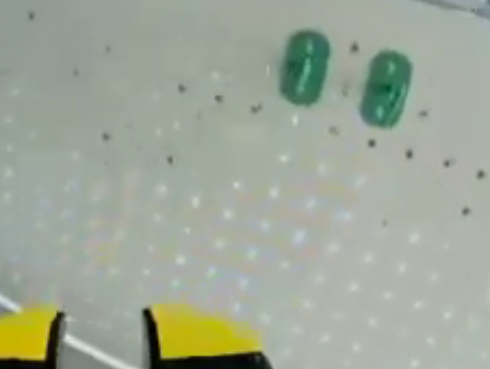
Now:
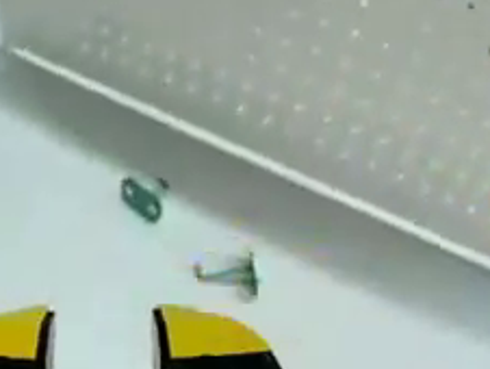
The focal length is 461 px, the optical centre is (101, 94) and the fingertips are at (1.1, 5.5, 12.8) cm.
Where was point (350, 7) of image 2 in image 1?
[247, 253]
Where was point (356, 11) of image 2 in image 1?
[254, 259]
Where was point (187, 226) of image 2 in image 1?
out of view
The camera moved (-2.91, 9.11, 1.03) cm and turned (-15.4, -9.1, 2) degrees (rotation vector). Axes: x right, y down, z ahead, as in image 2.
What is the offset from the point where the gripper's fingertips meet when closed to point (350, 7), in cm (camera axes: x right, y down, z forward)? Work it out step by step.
In image 1: (247, 253)
Lens distortion: too large to triangulate
Estimated depth ≈ 29.4 cm
Right of the camera ≈ 18.0 cm
Down from the camera ≈ -6.3 cm
Offset = (right, down, depth) - fingertips = (18.0, -6.3, 29.4) - (1.1, 5.5, 12.8) = (16.9, -11.8, 16.6) cm
Between the fingers? no
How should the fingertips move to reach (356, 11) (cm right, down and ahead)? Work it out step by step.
In image 1: (254, 259)
Lens distortion: too large to triangulate
Estimated depth ≈ 29.2 cm
Right of the camera ≈ 18.4 cm
Down from the camera ≈ -6.0 cm
Offset = (right, down, depth) - fingertips = (18.4, -6.0, 29.2) - (1.1, 5.5, 12.8) = (17.3, -11.5, 16.4) cm
Between the fingers? no
